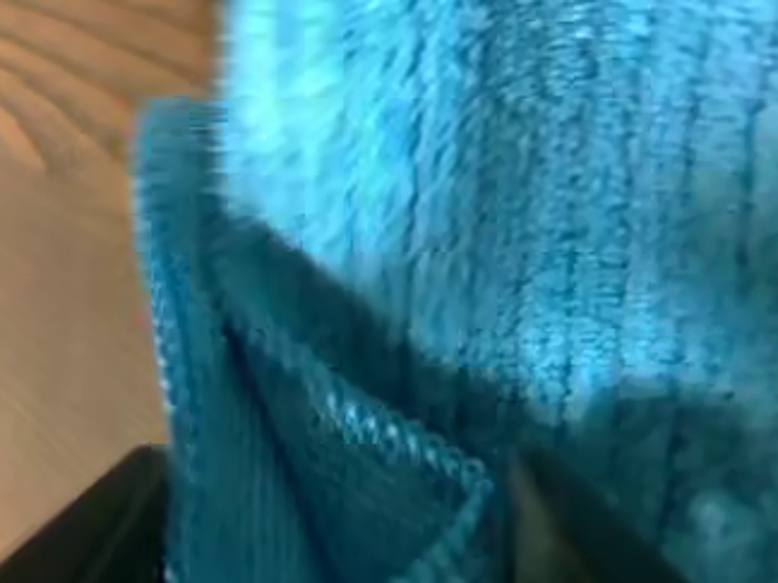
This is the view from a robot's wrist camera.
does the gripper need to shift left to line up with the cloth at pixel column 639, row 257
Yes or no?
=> No.
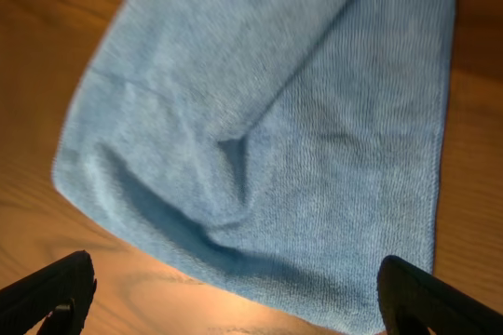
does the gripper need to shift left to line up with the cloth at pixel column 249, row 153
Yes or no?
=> No.
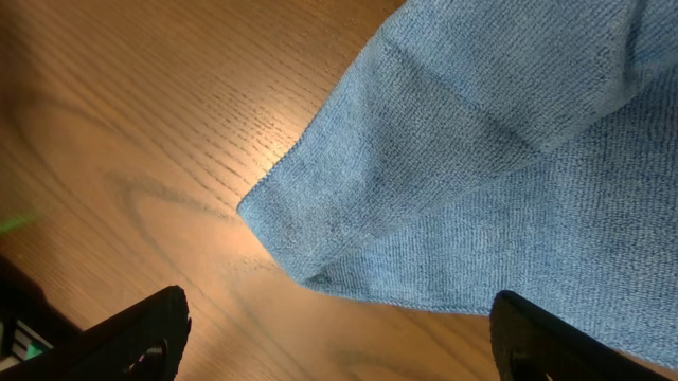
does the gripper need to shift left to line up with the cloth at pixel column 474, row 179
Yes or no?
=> No.
